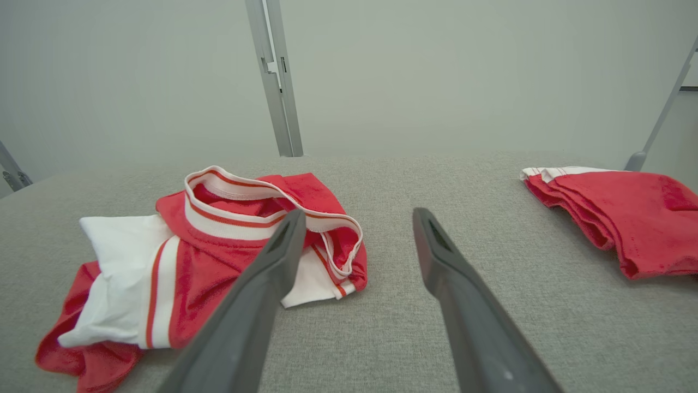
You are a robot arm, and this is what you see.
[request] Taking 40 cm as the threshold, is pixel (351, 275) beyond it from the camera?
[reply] No.
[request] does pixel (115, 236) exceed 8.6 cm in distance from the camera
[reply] Yes.
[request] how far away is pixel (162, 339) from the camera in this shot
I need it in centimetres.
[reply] 15.8 cm.
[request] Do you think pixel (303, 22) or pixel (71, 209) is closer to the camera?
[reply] Pixel (71, 209).
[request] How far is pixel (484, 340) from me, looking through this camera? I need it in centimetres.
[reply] 6.0 cm.
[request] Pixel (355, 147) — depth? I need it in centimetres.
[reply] 77.6 cm.
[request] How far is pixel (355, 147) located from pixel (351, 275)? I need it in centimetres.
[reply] 60.5 cm.
